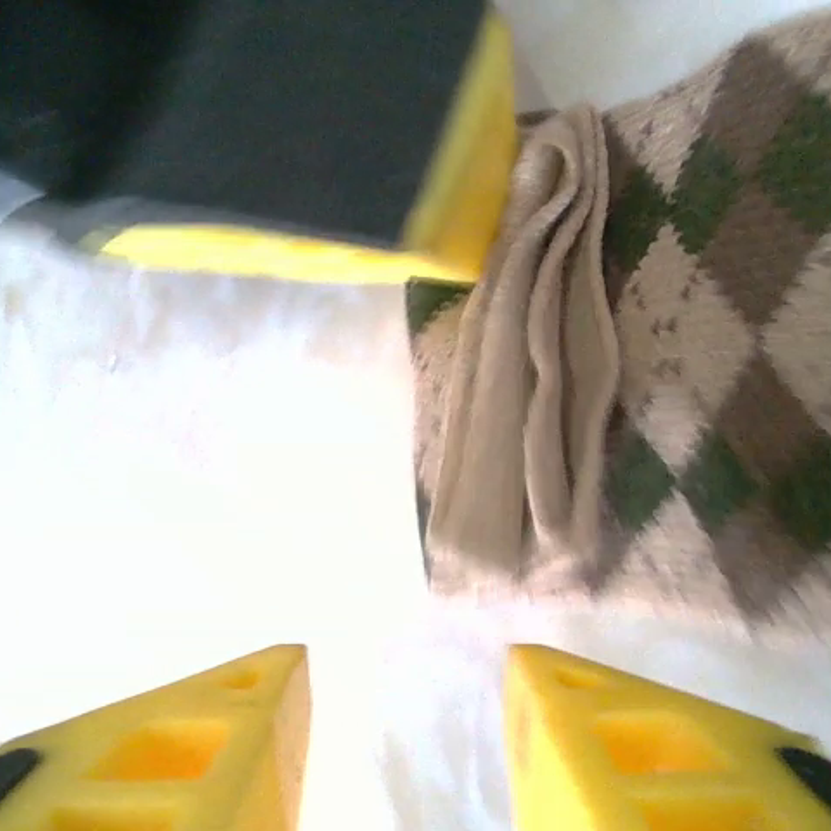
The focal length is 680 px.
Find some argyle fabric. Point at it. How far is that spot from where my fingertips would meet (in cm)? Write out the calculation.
Where the fingertips would meet: at (408, 680), depth ≈ 9.3 cm
Argyle fabric: at (778, 485), depth ≈ 9.1 cm
Forward = object depth − fingertip depth = 9.1 − 9.3 = -0.2 cm
Right of the fingertips ≈ 5.0 cm
Down from the fingertips ≈ -2.7 cm
Straight-line distance = √(forward² + right² + down²) = √((-0.2)² + 5.0² + (-2.7)²) = 5.7 cm
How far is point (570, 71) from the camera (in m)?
0.127
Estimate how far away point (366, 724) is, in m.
0.137
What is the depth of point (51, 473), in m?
0.188
